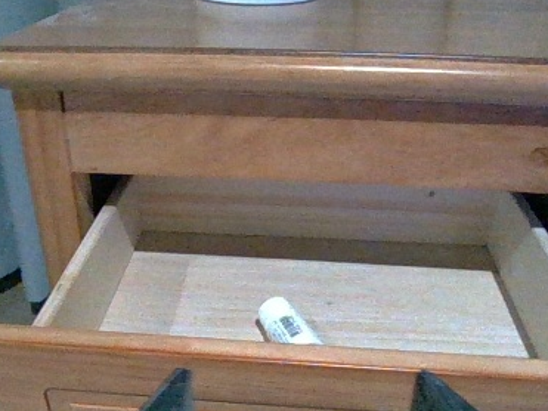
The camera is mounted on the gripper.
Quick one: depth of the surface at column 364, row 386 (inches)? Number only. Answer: 11.1
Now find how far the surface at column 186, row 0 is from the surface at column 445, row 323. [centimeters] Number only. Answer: 38.9
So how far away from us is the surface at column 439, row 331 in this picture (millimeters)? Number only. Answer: 459
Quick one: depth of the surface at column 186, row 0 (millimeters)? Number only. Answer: 596
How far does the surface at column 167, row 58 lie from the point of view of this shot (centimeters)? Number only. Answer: 39.3
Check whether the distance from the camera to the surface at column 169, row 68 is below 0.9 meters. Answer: yep
